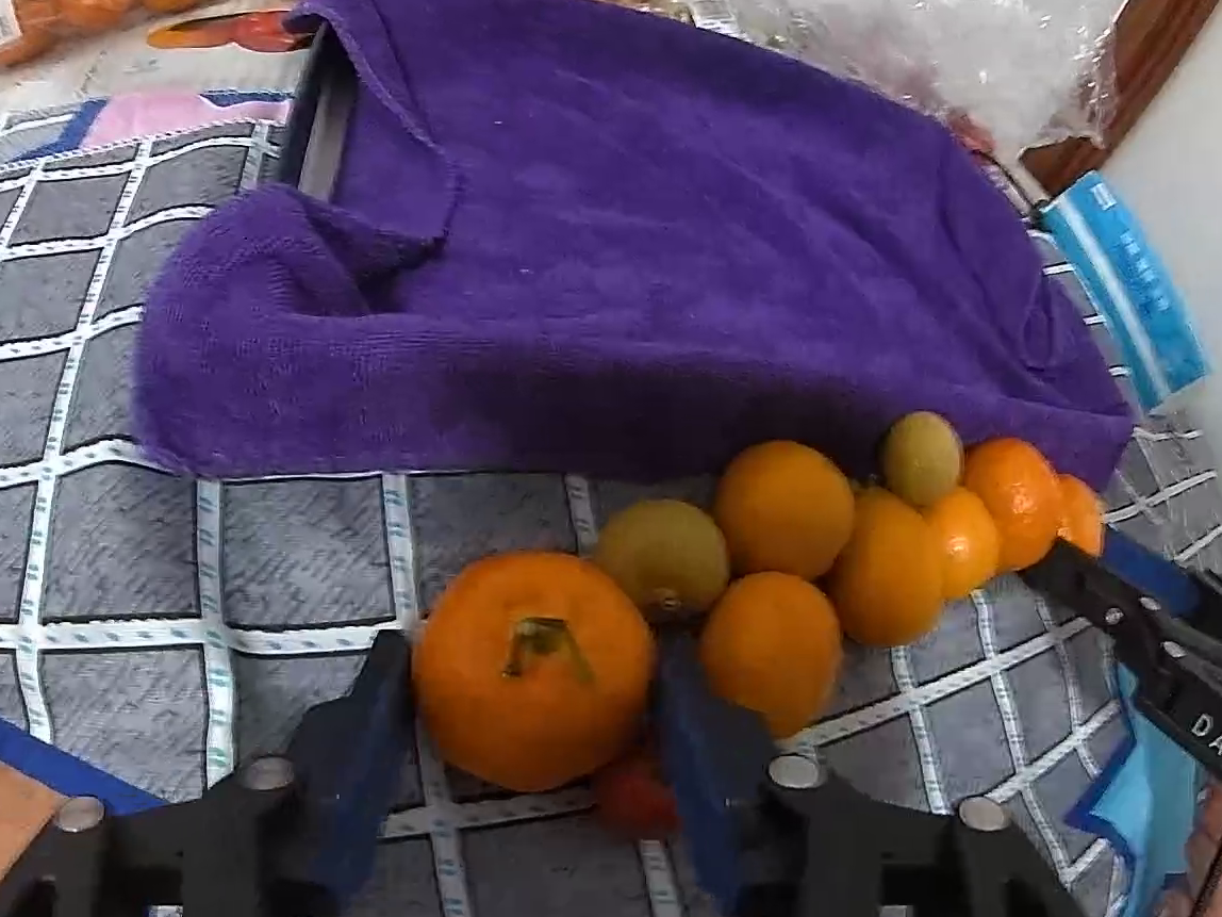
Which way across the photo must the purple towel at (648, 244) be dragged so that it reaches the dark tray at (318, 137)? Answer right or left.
left
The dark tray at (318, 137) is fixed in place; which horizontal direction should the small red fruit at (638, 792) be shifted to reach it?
left
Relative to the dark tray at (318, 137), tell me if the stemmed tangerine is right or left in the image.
right
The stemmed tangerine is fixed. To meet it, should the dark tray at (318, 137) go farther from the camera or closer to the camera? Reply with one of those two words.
closer
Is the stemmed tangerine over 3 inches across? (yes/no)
no
